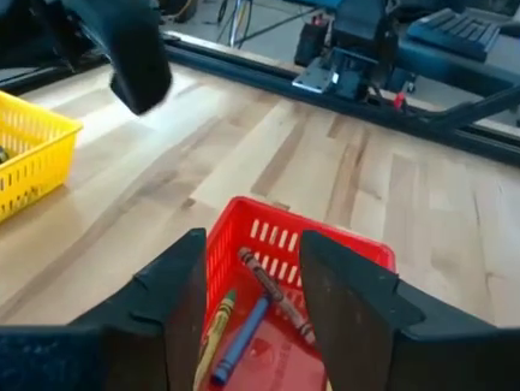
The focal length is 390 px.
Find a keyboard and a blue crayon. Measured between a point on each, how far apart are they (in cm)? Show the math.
Keyboard: pixel (449, 30), depth ≈ 81.3 cm
Blue crayon: pixel (246, 329), depth ≈ 24.3 cm
Gap in the image plane ≈ 61.9 cm
Depth gap = 81.3 − 24.3 = 57.0 cm
Straight-line distance = √(gap in the image plane² + depth gap²) = √(61.9² + 57.0²) = 84.1 cm
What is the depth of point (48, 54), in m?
0.22
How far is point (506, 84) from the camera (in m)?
0.72
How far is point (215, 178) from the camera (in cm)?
39.3
